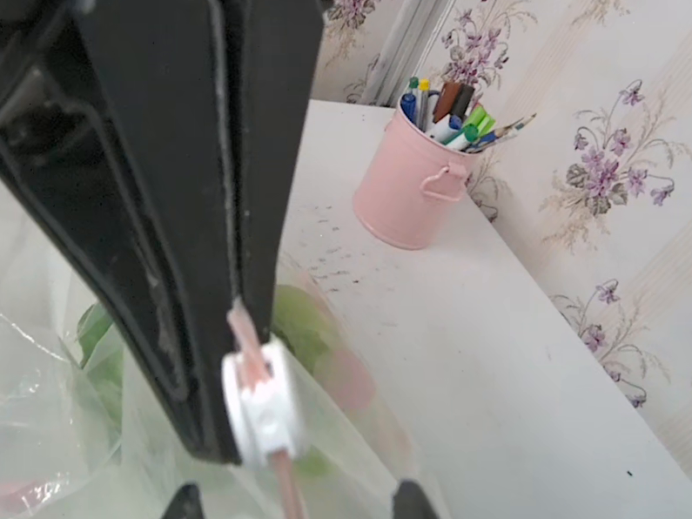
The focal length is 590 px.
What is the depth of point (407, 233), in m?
0.580
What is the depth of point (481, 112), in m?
0.554
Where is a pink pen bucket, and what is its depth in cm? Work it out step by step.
Location: (412, 187)
Edges: (376, 237), (435, 142)
Size in pixels = sqrt((435 - 376)^2 + (237 - 142)^2) = 112 px
Actual size: about 11.1 cm
Depth = focal length * actual size / size in pixels = 590 * 11.1 / 112 = 58.5 cm
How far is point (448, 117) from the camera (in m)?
0.544
